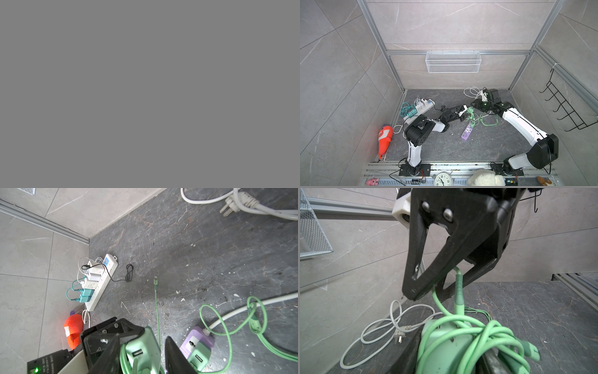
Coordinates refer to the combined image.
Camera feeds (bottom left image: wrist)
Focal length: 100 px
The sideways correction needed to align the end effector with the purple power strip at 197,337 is 0.12 m to the right.
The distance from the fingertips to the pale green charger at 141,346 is 0.02 m.
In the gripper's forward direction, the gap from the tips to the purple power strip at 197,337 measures 0.09 m.
